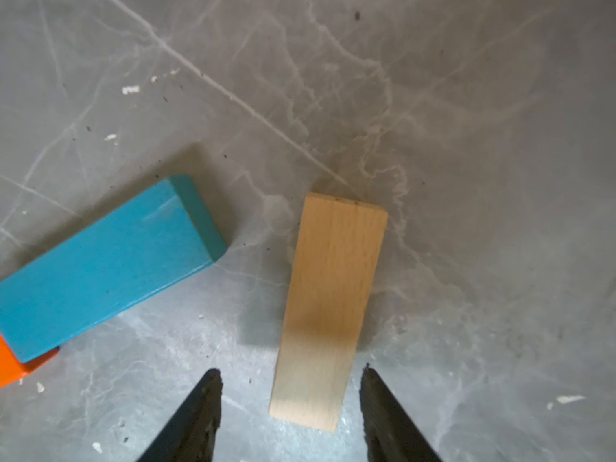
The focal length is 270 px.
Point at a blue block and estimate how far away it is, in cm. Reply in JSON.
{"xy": [156, 241], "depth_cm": 9.4}
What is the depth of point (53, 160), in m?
0.108
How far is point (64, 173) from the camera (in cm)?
10.8
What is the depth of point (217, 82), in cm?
9.5
